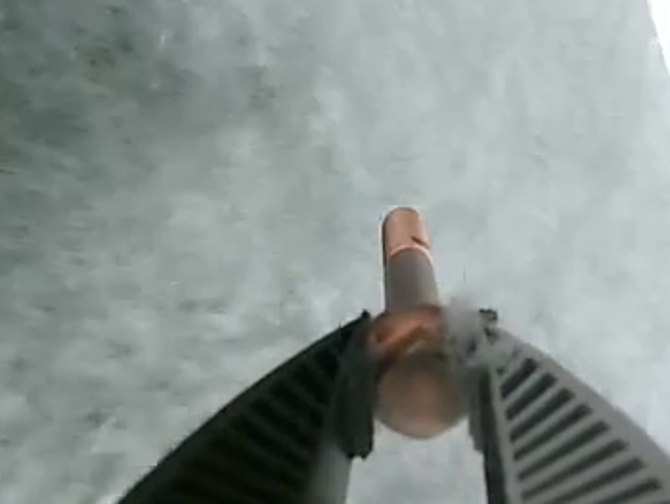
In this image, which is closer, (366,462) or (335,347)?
(335,347)

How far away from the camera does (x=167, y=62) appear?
0.232 m

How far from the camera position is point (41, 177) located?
201mm

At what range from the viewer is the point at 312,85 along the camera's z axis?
26.9cm

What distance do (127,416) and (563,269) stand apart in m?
0.206

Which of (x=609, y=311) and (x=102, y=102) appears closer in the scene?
(x=102, y=102)

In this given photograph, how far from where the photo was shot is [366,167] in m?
0.280

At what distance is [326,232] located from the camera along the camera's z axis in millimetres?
260

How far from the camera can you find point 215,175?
23.4 centimetres

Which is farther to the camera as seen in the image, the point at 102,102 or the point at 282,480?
the point at 102,102

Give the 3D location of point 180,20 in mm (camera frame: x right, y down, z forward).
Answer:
(-41, -63, 238)

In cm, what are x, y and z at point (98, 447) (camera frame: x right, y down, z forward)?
(-5.1, 4.2, 19.6)

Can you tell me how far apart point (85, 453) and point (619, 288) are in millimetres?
261

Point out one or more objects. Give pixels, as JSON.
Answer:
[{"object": "bolt", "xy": [404, 267]}]

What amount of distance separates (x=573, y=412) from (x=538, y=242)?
0.247 meters

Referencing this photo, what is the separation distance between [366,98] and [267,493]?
0.203m

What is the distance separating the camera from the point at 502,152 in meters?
0.339

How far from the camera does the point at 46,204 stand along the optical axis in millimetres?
201
